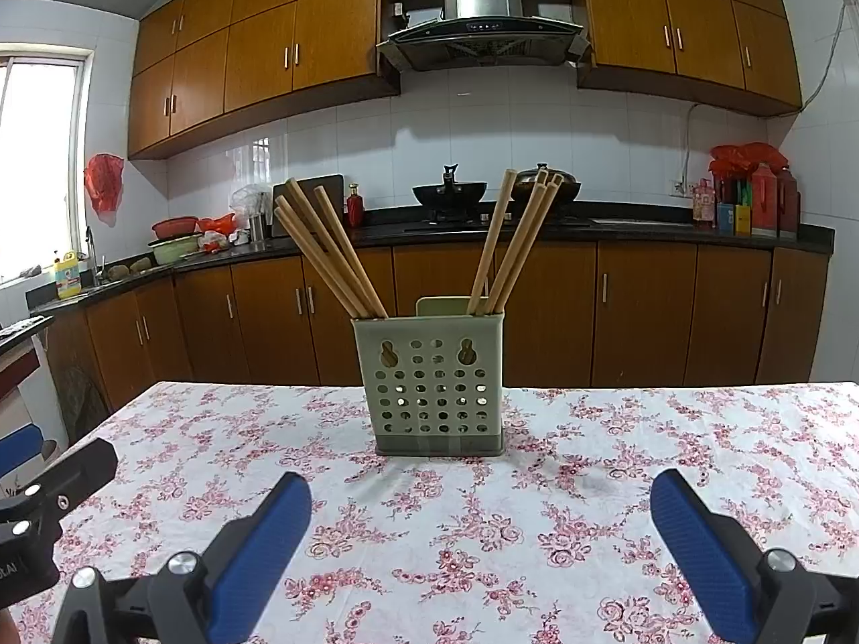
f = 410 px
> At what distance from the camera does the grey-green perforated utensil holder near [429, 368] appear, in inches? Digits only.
14.5
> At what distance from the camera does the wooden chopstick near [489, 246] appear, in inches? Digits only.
11.8
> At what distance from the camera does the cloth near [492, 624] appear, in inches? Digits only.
8.7
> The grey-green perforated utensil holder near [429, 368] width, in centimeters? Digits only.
12.9
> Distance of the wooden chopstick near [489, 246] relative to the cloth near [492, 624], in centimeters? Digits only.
26.3
